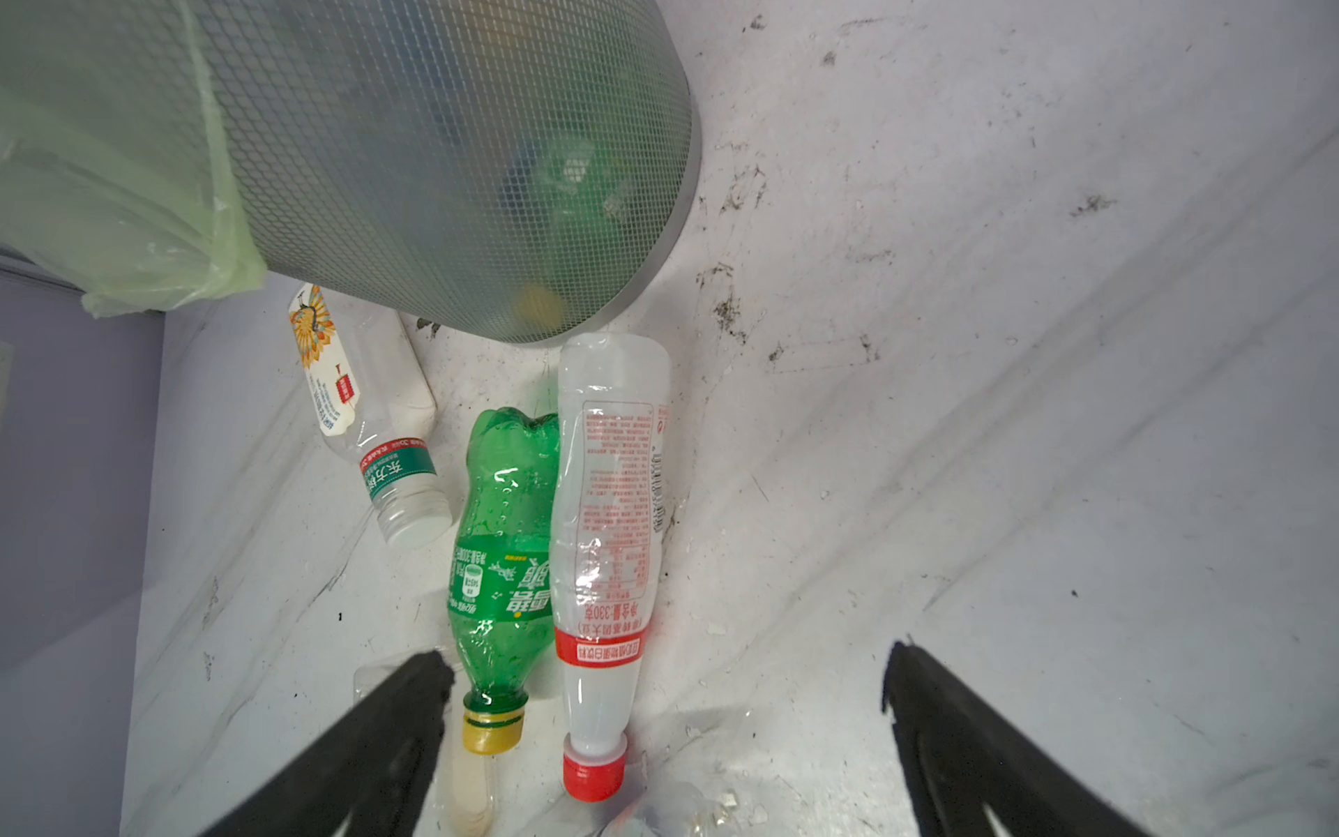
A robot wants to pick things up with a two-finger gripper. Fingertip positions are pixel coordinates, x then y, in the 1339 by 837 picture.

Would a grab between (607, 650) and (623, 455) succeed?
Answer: No

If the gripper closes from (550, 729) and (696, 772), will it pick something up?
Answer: No

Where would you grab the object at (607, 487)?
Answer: [[550, 506], [696, 524]]

